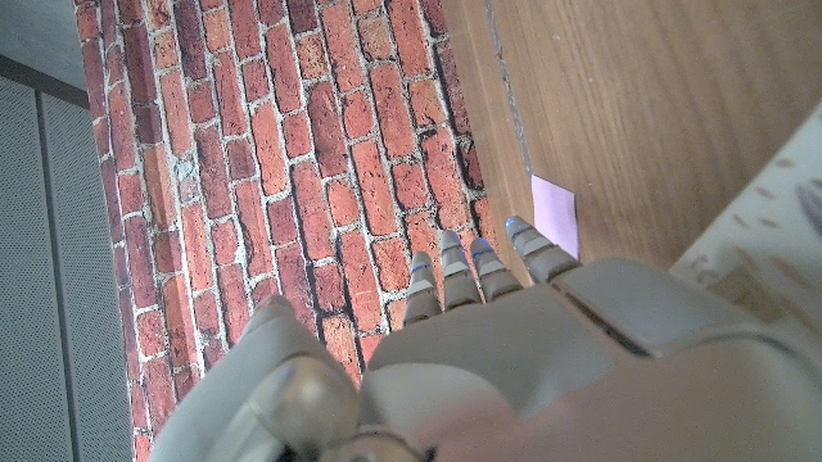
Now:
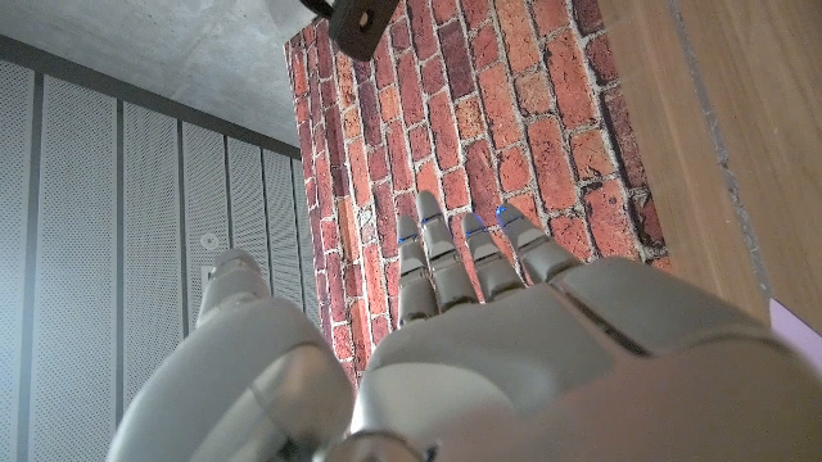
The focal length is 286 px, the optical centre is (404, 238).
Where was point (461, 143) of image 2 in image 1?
[303, 83]
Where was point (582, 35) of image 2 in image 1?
out of view
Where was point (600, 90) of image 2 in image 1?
[433, 42]
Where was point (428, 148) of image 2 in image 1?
[265, 86]
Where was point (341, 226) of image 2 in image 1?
[148, 182]
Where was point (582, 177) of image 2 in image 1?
[419, 125]
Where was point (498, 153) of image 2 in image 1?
[343, 96]
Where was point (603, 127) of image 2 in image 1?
[436, 78]
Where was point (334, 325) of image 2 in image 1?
[138, 313]
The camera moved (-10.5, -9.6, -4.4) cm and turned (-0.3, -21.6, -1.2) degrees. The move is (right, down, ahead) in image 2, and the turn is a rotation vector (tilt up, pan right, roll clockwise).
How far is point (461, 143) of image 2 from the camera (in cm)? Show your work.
Same point in image 1: (303, 83)
Lens distortion: small, but non-square pixels can throw off triangulation
Depth by eye ~ 67.4 cm
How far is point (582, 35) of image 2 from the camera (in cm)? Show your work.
Same point in image 1: out of view, so can't triangulate
Depth by eye ~ 56.1 cm
